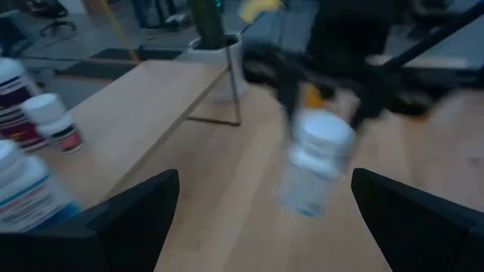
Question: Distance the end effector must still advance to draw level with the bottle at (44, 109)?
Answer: 15.8 centimeters

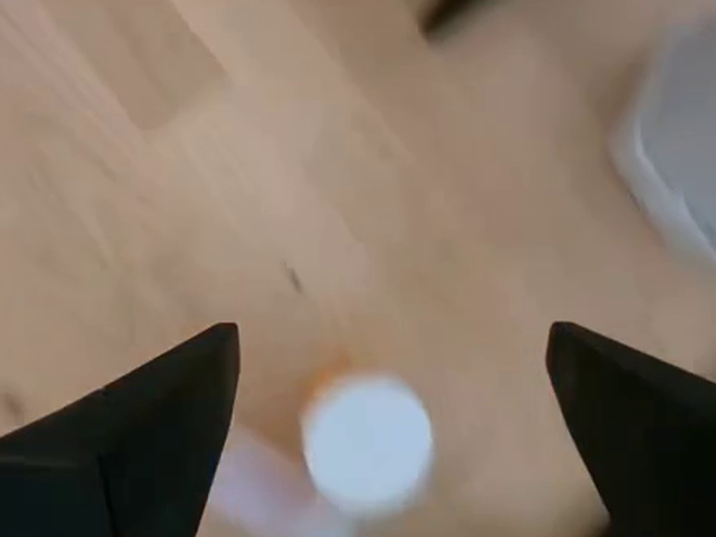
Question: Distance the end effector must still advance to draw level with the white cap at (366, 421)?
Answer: 5.0 centimeters

